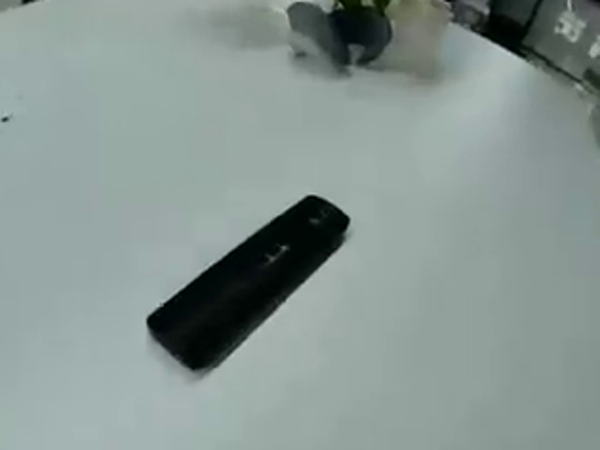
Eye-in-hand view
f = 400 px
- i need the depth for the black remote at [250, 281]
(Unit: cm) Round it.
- It's roughly 22 centimetres from the lens.
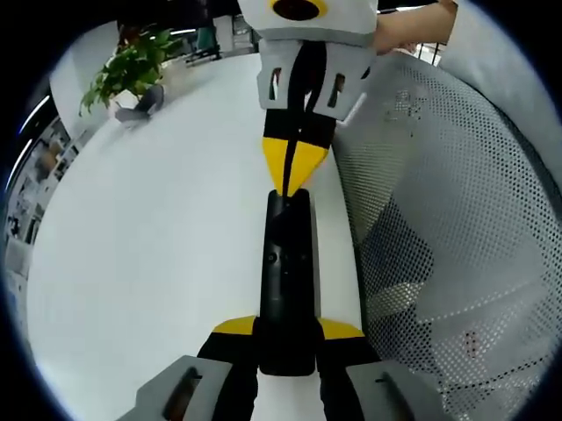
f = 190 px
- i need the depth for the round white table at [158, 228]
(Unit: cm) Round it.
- It's roughly 16 centimetres from the lens.
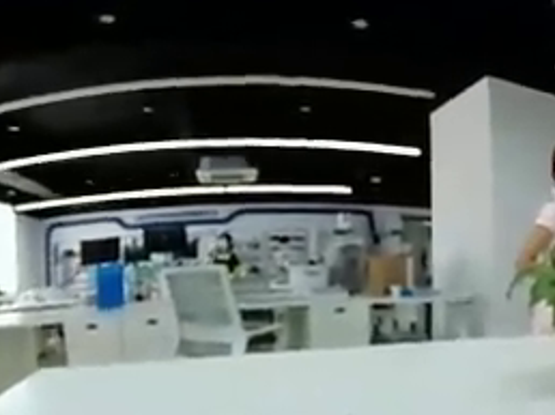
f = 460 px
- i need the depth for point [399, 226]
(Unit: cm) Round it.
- It's roughly 524 centimetres from the lens.
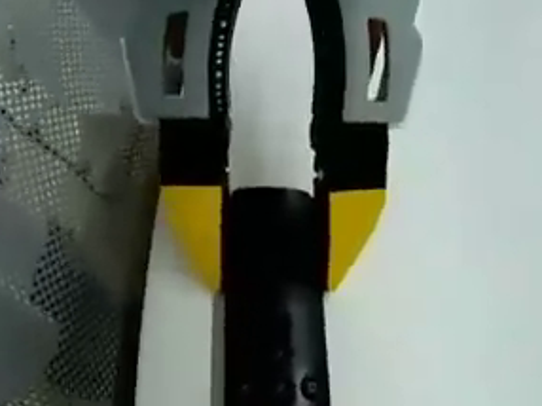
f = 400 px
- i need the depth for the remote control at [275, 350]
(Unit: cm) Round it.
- It's roughly 14 centimetres from the lens.
